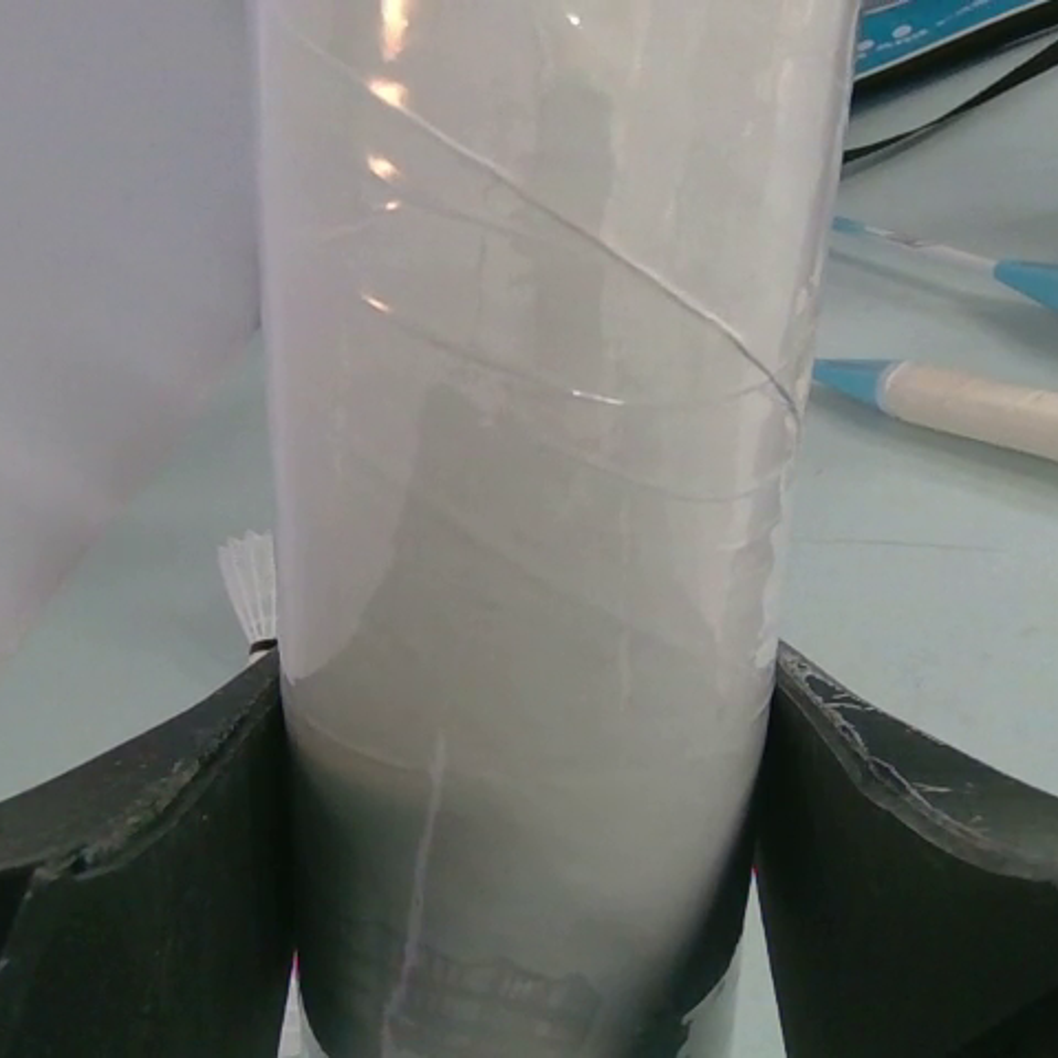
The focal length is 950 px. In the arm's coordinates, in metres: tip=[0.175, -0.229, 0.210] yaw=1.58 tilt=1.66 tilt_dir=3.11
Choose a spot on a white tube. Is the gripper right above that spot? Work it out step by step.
White tube: pixel (549, 166)
Going straight down, the gripper lands at: (839, 1026)
Gap right in the picture ≈ 0.038 m (measured parallel to the ground, though from here the point appears left of the landing spot)
Gap up in the picture ≈ -0.019 m (measured parallel to the ground, though from here the point appears above the landing spot)
Picture right, in the arm's axes = (cos(yaw), sin(yaw)) = (cos(1.58), sin(1.58)) = (-0.009, 1.000)
Picture up, in the arm's axes = (-sin(yaw), cos(yaw)) = (-1.000, -0.009)
Move = gap right * picture right + gap up * picture up = 0.038 * (-0.009, 1.000) + (-0.019) * (-1.000, -0.009) = (0.019, 0.038) m
Target = tip + move = (0.175, -0.229) + (0.019, 0.038) = (0.194, -0.191) m
Distance to move = sqrt(0.019^2 + 0.038^2) = 0.042 m
Lined up (within 0.02 m)? 0.042 >= 0.02, so no
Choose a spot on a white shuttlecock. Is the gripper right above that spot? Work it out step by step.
White shuttlecock: pixel (245, 556)
Going straight down, the gripper lands at: (839, 1026)
Gap right in the picture ≈ -0.243 m
Gap up in the picture ≈ 0.243 m
Picture right, in the arm's axes = (cos(yaw), sin(yaw)) = (cos(1.58), sin(1.58)) = (-0.009, 1.000)
Picture up, in the arm's axes = (-sin(yaw), cos(yaw)) = (-1.000, -0.009)
Move = gap right * picture right + gap up * picture up = -0.243 * (-0.009, 1.000) + 0.243 * (-1.000, -0.009) = (-0.241, -0.245) m
Target = tip + move = (0.175, -0.229) + (-0.241, -0.245) = (-0.066, -0.474) m
Distance to move = sqrt((-0.241)^2 + (-0.245)^2) = 0.344 m
Lined up (within 0.02 m)? 0.344 >= 0.02, so no
